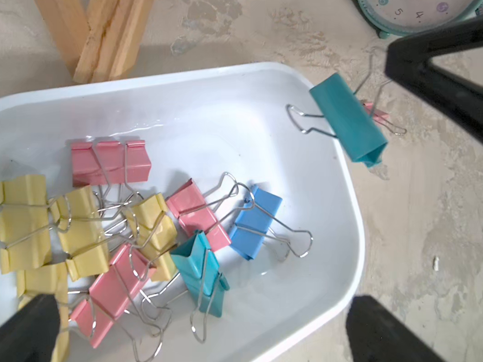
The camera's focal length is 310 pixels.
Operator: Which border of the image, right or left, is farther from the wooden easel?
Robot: Right.
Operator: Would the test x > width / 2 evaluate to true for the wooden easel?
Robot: No.
